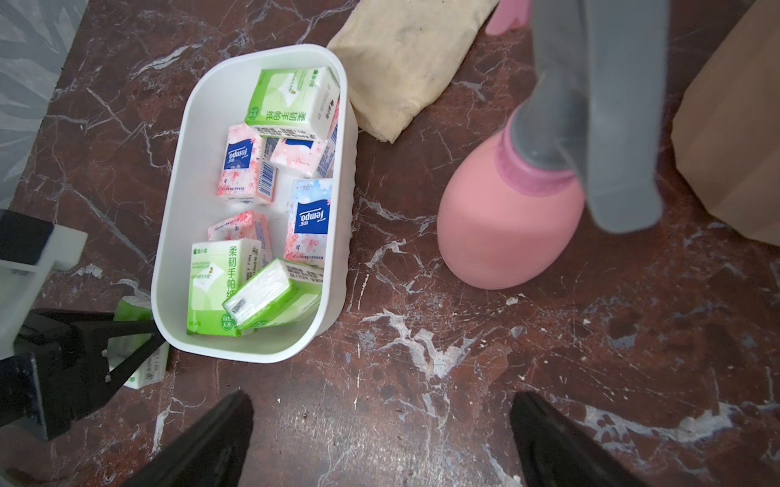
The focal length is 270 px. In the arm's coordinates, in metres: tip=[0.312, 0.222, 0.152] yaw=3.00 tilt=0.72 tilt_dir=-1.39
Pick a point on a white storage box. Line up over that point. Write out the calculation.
White storage box: at (217, 102)
Spot straight below the gripper: (428, 346)
Gap right in the image ≈ -0.201 m
Gap up in the image ≈ 0.219 m
Image right, in the arm's axes = (cos(yaw), sin(yaw)) = (cos(3.00), sin(3.00)) = (-0.990, 0.141)
Image up, in the arm's axes = (-sin(yaw), cos(yaw)) = (-0.141, -0.990)
Move = gap right · image right + gap up · image up = -0.201 · (-0.990, 0.141) + 0.219 · (-0.141, -0.990) = (0.168, -0.245) m
New position = tip + move = (0.312, 0.222) + (0.168, -0.245) = (0.480, -0.023) m
Distance to move = √(0.168² + (-0.245)²) = 0.297 m
Lined up before the move (within 0.02 m)? 0.297 ≥ 0.02, so no
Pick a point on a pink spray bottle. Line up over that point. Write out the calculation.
Pink spray bottle: at (573, 149)
Spot straight below the gripper: (428, 346)
Gap right in the image ≈ 0.057 m
Gap up in the image ≈ 0.068 m
Image right, in the arm's axes = (cos(yaw), sin(yaw)) = (cos(3.00), sin(3.00)) = (-0.990, 0.141)
Image up, in the arm's axes = (-sin(yaw), cos(yaw)) = (-0.141, -0.990)
Move = gap right · image right + gap up · image up = 0.057 · (-0.990, 0.141) + 0.068 · (-0.141, -0.990) = (-0.066, -0.059) m
New position = tip + move = (0.312, 0.222) + (-0.066, -0.059) = (0.246, 0.163) m
Distance to move = √((-0.066)² + (-0.059)²) = 0.089 m
Lined up before the move (within 0.02 m)? 0.089 ≥ 0.02, so no
